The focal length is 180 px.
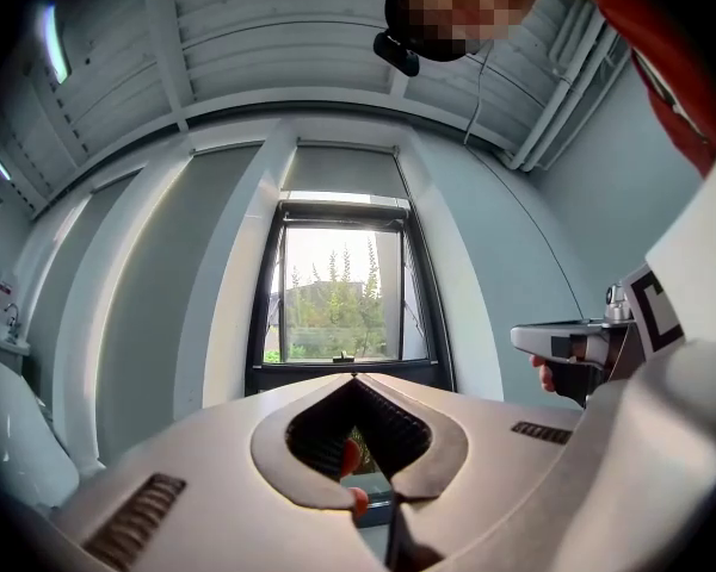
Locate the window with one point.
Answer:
(343, 294)

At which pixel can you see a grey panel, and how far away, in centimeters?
[343, 171], 101.8 centimeters

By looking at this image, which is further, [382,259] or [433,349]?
[382,259]

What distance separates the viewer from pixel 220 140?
94.3cm

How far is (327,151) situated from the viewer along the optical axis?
1108mm

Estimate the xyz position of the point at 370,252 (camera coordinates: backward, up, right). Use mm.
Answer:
(-1031, 197, 72)

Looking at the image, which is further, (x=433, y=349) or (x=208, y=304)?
(x=433, y=349)

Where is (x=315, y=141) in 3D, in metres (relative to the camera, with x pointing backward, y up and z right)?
(-1.087, 1.057, -0.308)

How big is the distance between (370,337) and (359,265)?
0.421 m

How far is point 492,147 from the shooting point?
1.268 metres

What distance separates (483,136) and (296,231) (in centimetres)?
173.0

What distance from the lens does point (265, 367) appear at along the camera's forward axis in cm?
56.2

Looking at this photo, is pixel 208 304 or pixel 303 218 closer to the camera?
pixel 208 304

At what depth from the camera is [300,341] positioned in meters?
0.945

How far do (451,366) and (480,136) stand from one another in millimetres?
1792

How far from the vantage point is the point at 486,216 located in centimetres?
69.7

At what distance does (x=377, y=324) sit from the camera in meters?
1.018

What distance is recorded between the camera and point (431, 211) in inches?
31.48

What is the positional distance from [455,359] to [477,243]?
0.446 metres
